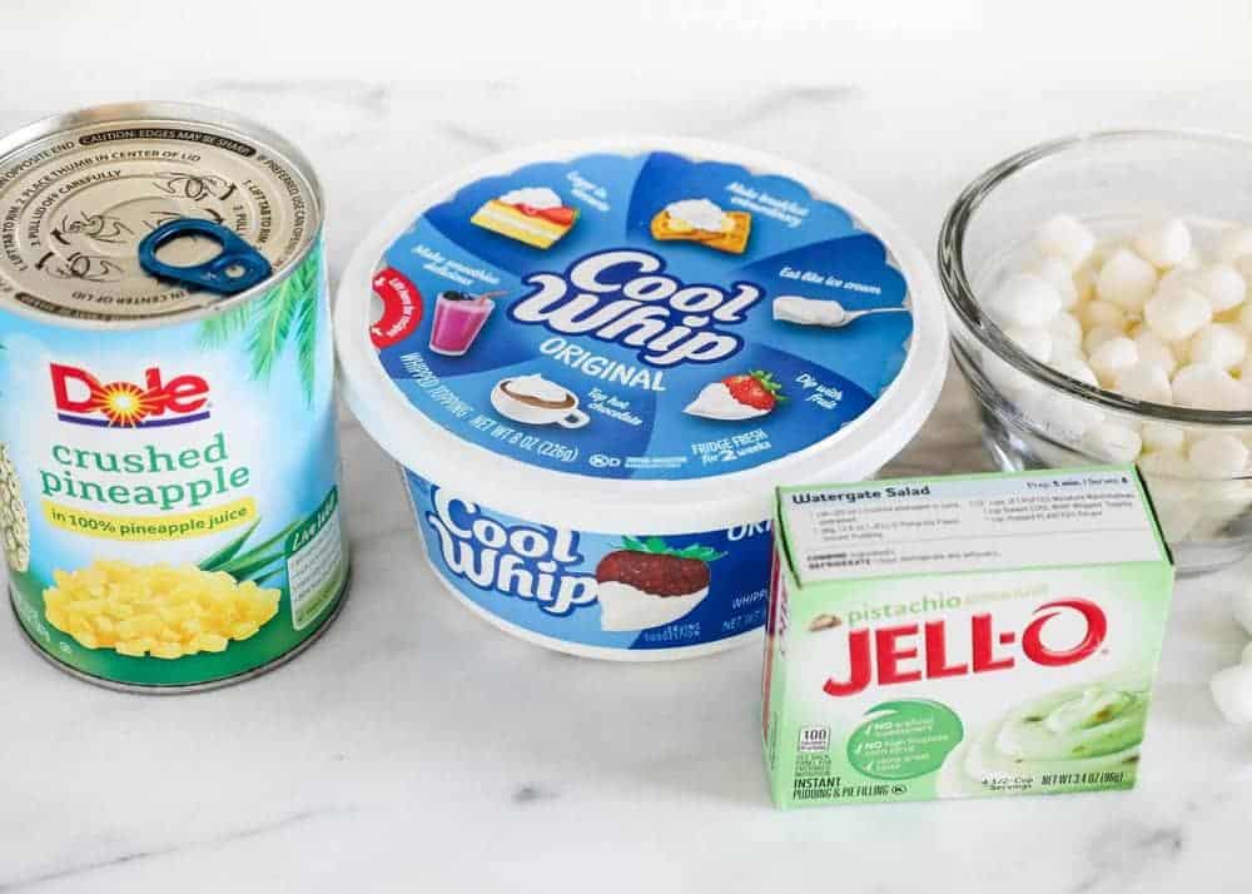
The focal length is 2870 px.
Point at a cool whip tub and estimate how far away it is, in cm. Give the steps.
Location: (631, 380)
Endpoints: (381, 440), (937, 299)
Apparent span = sqrt((937 - 381)**2 + (440 - 299)**2) = 574 px
Real span ~ 13.8 cm
Depth = focal length * real span / apparent span = 2870 * 13.8 / 574 = 69.0 cm
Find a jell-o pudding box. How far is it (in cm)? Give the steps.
Location: (962, 635)
Endpoints: (766, 684), (1172, 586)
Apparent span = sqrt((1172 - 766)**2 + (684 - 586)**2) = 418 px
Real span ~ 9.2 cm
Depth = focal length * real span / apparent span = 2870 * 9.2 / 418 = 63.2 cm
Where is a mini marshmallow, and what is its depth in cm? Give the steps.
Location: (1061, 415)
Endpoints: (1019, 406), (1099, 423)
Apparent span = sqrt((1099 - 1019)**2 + (423 - 406)**2) = 82 px
Real span ~ 2.0 cm
Depth = focal length * real span / apparent span = 2870 * 2.0 / 82 = 70.0 cm
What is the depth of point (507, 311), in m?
0.71
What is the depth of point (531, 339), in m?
0.70
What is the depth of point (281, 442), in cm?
64.8
